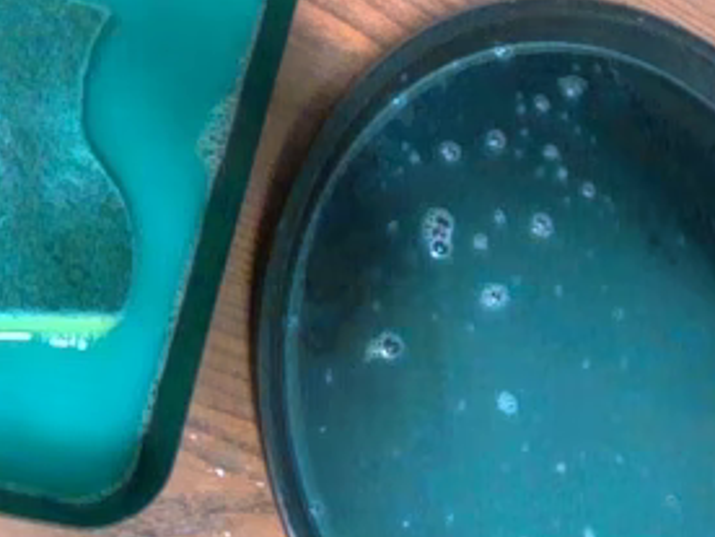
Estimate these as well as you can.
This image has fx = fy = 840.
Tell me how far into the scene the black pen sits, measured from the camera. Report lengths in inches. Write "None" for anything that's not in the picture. None
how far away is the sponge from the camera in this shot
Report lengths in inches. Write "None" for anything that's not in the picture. 11.3
